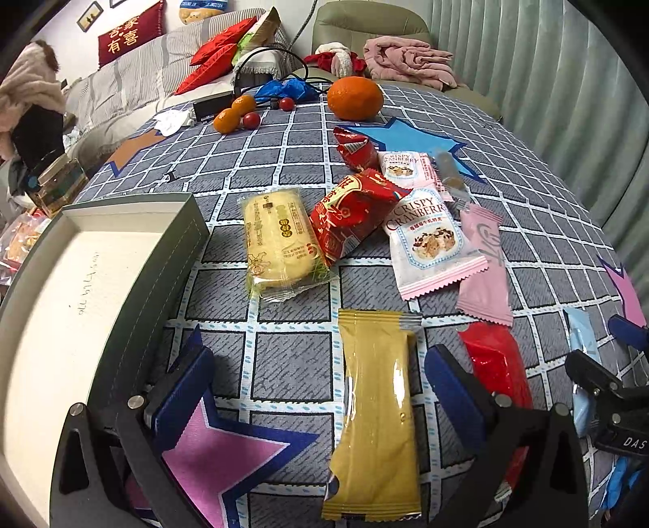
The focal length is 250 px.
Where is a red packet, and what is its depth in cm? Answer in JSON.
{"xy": [357, 206], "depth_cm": 12.9}
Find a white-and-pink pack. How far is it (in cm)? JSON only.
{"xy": [431, 254], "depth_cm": 13.1}
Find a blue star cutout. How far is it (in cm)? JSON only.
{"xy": [395, 136], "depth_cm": 25.4}
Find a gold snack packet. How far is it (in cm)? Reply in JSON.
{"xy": [375, 472], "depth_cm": 7.2}
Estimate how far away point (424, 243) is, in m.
0.132
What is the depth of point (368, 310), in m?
0.118
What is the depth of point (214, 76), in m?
0.904
